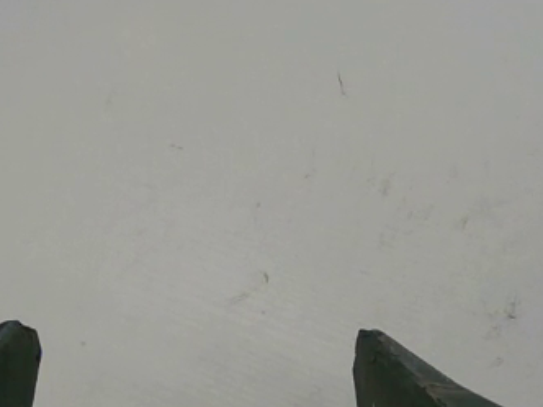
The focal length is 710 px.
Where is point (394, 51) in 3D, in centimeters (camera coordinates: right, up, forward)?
(6.1, 7.5, 36.7)

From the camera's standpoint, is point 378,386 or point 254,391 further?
point 254,391

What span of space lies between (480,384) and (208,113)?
0.16 metres

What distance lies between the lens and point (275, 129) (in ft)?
1.07

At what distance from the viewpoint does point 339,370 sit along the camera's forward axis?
10.13 inches

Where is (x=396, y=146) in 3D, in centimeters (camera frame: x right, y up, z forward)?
(5.6, 2.5, 32.8)

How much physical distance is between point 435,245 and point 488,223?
0.092 feet

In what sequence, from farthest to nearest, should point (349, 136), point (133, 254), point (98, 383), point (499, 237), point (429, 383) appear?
point (349, 136), point (499, 237), point (133, 254), point (98, 383), point (429, 383)

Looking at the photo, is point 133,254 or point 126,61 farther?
point 126,61

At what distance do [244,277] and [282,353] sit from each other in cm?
3.5

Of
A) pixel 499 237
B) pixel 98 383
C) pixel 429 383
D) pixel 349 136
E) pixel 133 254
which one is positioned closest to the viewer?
pixel 429 383

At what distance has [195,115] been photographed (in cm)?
32.5

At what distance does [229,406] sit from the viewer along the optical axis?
0.24m

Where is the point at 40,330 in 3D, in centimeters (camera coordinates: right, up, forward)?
(-8.5, -4.7, 25.1)

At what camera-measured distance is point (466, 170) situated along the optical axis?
1.063ft

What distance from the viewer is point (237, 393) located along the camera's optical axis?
247 millimetres

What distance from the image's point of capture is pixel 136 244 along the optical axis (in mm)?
279

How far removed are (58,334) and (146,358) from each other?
0.03 meters

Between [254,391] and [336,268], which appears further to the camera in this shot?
[336,268]

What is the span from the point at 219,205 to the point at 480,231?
110mm

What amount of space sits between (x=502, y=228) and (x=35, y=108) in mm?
211

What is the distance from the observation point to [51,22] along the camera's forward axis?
1.155 ft

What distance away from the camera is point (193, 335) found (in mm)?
258
